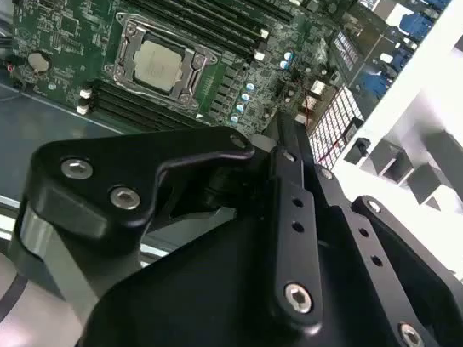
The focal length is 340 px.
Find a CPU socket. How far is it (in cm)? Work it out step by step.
Position in the image: (160, 64)
Edges: (118, 46), (199, 79)
Size in the image = sqrt((199 - 118)^2 + (79 - 46)^2) = 87 px
True size: about 8.4 cm
Distance = focal length * true size / size in the image = 340 * 8.4 / 87 = 32.8 cm
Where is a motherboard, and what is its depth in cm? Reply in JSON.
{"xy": [143, 40], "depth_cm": 32.4}
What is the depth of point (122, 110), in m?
0.367
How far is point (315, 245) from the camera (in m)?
0.082
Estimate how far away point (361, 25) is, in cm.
25.5
